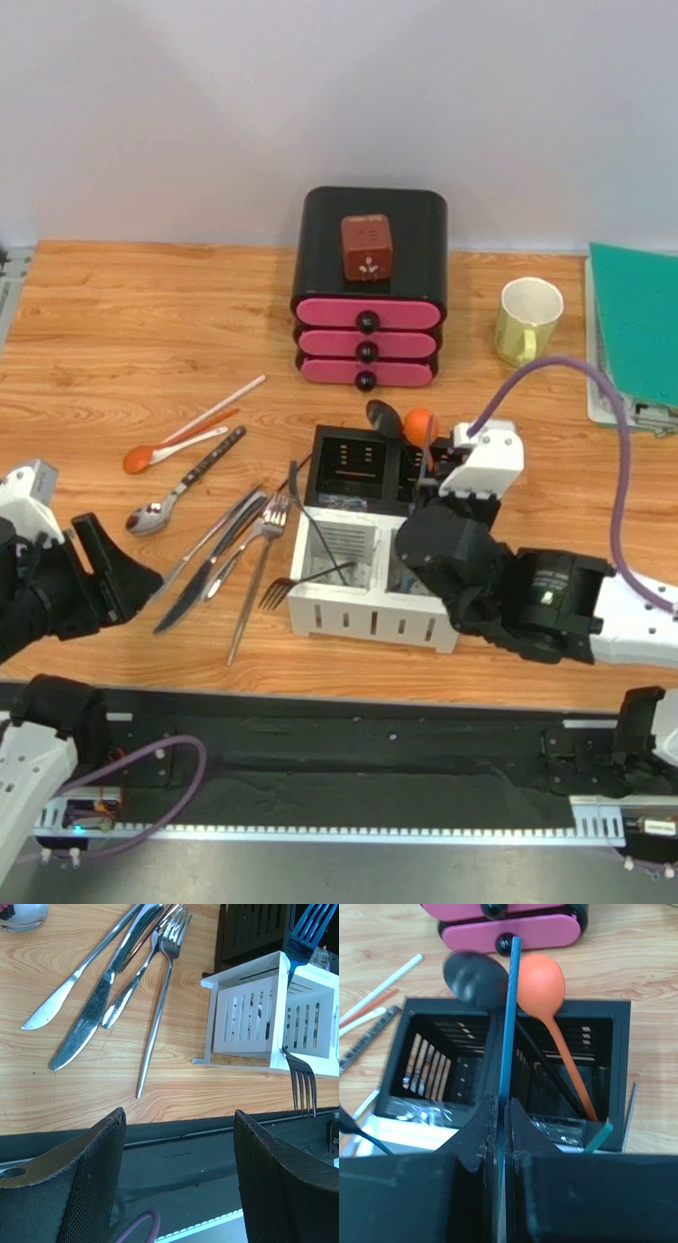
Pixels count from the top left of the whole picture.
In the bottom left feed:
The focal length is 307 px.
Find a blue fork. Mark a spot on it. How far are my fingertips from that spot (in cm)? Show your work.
Where the fingertips would meet: pixel (178, 1115), depth ≈ 14.9 cm
Blue fork: pixel (307, 928), depth ≈ 26.9 cm
Forward = object depth − fingertip depth = 26.9 − 14.9 = 12.0 cm
Right of the fingertips ≈ 11.4 cm
Down from the fingertips ≈ -15.1 cm
Total distance = √(forward² + right² + down²) = √(12.0² + 11.4² + (-15.1)²) = 22.4 cm
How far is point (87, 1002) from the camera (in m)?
0.32
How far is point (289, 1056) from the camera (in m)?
0.27
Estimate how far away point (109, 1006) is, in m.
0.33
